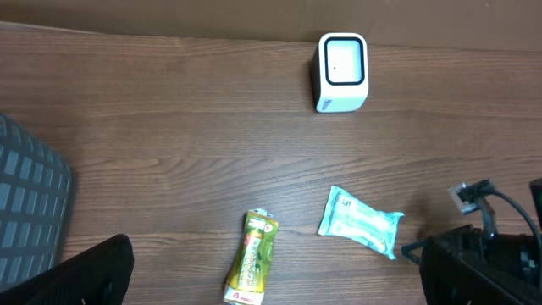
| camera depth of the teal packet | 46.9 centimeters. |
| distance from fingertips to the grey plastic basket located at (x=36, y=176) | 36.7 centimeters. |
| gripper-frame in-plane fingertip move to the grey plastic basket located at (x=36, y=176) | Left by 28.4 centimeters and down by 9.7 centimeters. |
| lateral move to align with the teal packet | Right by 13.6 centimeters. |
